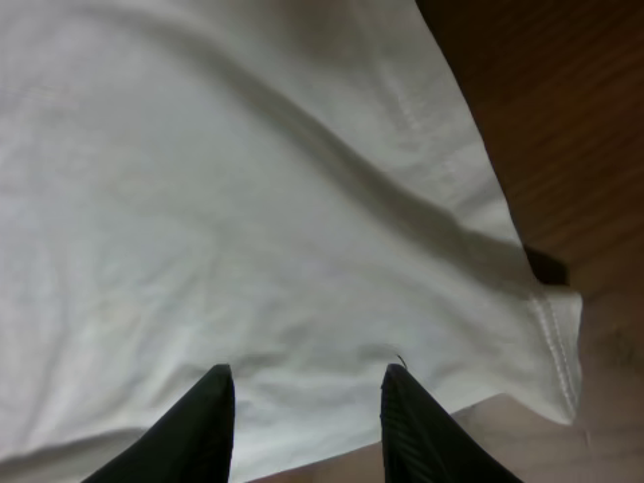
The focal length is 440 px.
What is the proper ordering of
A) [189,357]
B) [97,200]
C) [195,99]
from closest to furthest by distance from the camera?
[195,99] < [97,200] < [189,357]

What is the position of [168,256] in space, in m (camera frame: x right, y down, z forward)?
(-0.068, 0.007, 0.191)

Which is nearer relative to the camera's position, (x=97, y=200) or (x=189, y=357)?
(x=97, y=200)

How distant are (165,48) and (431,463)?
161 millimetres

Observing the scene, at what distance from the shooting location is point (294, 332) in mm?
197

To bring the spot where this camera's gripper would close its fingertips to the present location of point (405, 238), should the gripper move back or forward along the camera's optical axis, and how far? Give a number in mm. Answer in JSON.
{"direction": "forward", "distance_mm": 79}

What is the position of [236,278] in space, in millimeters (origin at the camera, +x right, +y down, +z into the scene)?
(-37, 16, 191)

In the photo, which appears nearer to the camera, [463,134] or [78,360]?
[463,134]

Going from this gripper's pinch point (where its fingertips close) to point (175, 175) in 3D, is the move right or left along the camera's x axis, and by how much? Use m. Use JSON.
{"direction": "left", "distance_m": 0.057}

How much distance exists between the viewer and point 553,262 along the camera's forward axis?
0.557 ft

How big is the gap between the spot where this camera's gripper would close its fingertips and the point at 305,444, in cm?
14.3

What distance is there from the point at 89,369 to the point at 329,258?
0.142 meters

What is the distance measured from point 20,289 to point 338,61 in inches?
7.26

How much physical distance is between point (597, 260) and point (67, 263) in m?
0.225

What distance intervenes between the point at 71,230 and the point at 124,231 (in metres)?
0.025

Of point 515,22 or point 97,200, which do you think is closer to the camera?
point 515,22

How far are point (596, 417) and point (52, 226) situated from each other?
25.6 centimetres

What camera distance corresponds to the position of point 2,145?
182mm

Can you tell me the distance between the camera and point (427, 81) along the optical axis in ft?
0.501

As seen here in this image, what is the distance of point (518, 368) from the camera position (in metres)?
0.188

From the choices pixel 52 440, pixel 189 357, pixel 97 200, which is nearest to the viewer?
pixel 97 200

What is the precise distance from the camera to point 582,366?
184 millimetres

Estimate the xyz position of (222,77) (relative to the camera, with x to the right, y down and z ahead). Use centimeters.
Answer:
(-3.7, -6.1, 16.1)

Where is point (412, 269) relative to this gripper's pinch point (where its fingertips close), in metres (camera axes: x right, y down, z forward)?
(0.040, -0.023, 0.083)

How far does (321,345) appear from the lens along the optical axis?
7.77 inches

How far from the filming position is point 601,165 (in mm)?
155

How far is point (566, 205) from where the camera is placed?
16.2 centimetres
